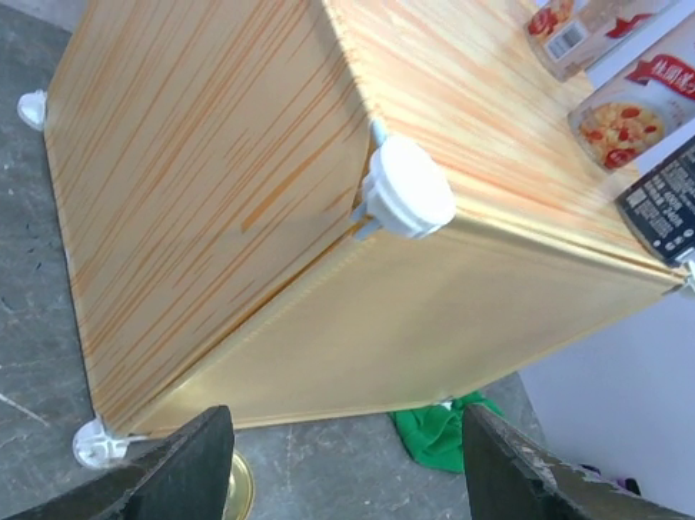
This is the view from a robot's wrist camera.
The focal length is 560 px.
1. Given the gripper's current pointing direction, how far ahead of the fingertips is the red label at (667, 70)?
0.328 metres
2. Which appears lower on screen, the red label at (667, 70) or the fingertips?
the fingertips
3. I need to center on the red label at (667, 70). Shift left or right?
right
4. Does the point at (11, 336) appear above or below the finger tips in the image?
above
